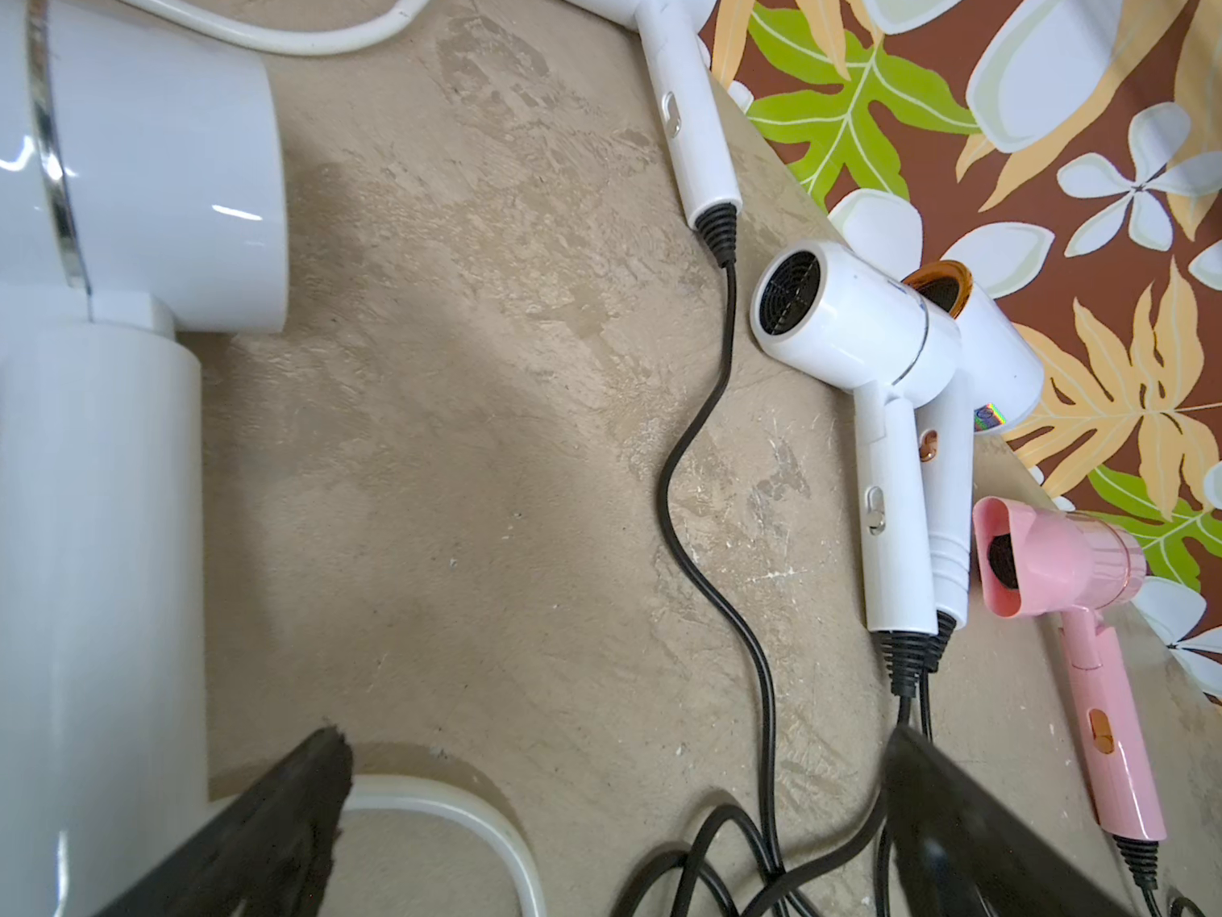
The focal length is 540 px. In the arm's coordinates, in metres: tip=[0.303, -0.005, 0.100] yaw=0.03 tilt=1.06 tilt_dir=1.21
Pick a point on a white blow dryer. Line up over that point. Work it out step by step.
White blow dryer: pixel (839, 320)
Going straight down, the gripper lands at: (452, 756)
Error right in the picture: about 0.162 m
Error up in the picture: about 0.189 m
Picture right, in the arm's axes = (cos(yaw), sin(yaw)) = (cos(0.03), sin(0.03)) = (1.000, 0.030)
Picture up, in the arm's axes = (-sin(yaw), cos(yaw)) = (-0.030, 1.000)
Move = error right * picture right + error up * picture up = 0.162 * (1.000, 0.030) + 0.189 * (-0.030, 1.000) = (0.156, 0.194) m
New position = tip + move = (0.303, -0.005) + (0.156, 0.194) = (0.459, 0.189) m
Distance to move = sqrt(0.156^2 + 0.194^2) = 0.249 m
Lined up to begin with (within 0.02 m)? 0.249 >= 0.02, so no
